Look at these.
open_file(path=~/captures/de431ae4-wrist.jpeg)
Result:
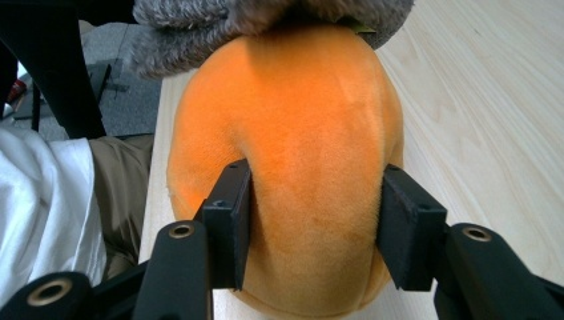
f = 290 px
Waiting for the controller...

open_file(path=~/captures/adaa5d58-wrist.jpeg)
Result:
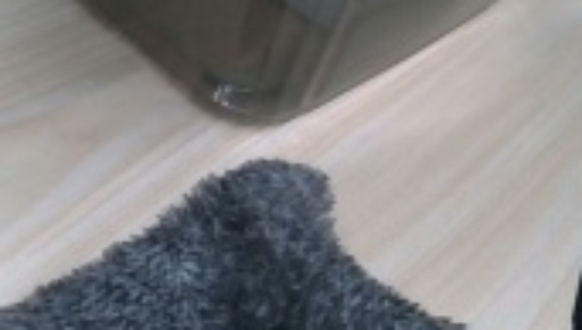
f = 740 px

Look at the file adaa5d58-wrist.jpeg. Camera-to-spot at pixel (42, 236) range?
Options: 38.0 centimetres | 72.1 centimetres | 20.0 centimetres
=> 20.0 centimetres
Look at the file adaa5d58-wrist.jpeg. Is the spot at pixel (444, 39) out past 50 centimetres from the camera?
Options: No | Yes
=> No
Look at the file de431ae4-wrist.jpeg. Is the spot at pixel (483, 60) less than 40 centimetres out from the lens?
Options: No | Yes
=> Yes
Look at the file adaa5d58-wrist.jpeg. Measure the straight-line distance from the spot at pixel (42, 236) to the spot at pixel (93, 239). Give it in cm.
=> 1.4 centimetres
